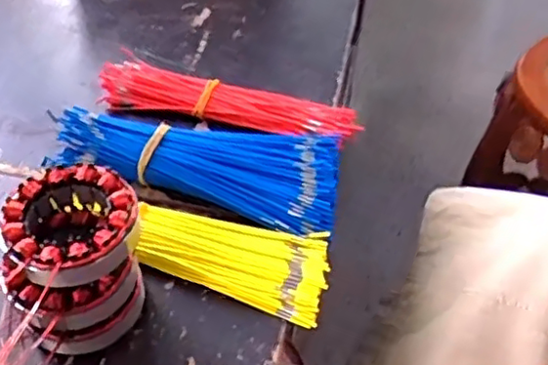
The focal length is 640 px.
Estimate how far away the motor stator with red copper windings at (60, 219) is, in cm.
41.8
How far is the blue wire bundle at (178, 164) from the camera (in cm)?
54.9
